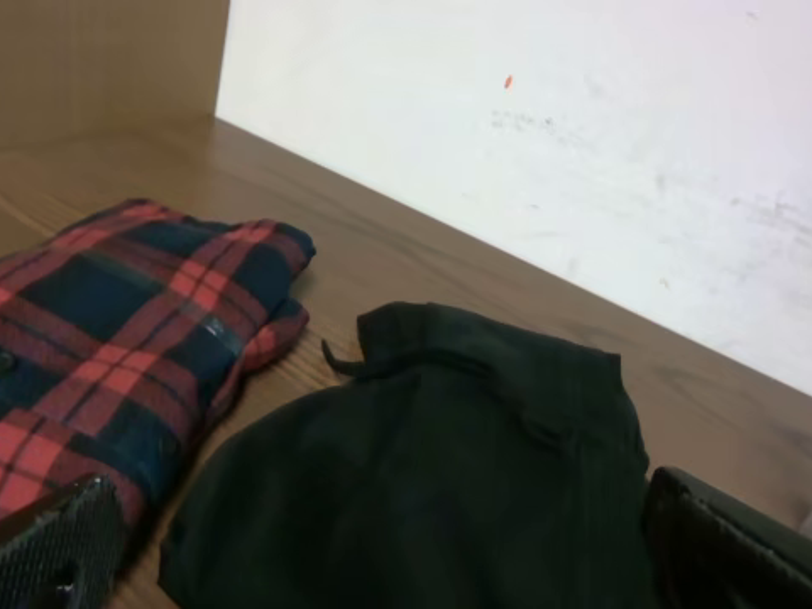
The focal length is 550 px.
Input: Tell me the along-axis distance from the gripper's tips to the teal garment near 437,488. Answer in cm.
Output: Still 11.8 cm.
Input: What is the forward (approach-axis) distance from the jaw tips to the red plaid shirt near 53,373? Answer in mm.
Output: Estimated 130 mm.
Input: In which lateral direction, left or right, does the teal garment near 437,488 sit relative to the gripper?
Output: For the teal garment near 437,488, it's right.
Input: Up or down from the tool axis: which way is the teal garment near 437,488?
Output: To aim directly at the teal garment near 437,488, the end effector must shift, in its own frame, down.
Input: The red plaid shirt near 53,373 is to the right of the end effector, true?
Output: No
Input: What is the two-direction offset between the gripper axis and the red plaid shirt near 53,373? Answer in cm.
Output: It's 13.8 cm to the left and 5.9 cm down.
